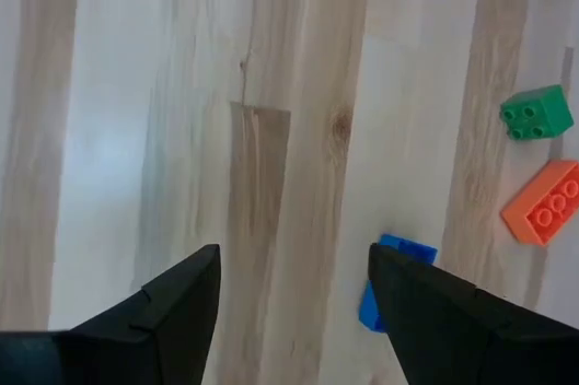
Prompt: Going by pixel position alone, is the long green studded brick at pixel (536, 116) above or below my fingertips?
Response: Above

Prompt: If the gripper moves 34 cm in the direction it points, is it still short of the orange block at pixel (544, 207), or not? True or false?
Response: False

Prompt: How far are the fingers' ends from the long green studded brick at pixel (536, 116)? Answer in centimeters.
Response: ~24.2 cm

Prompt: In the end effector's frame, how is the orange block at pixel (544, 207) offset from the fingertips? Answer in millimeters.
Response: 201 mm to the right, 39 mm down, 149 mm forward

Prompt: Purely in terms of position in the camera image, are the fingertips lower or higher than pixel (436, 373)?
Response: Higher

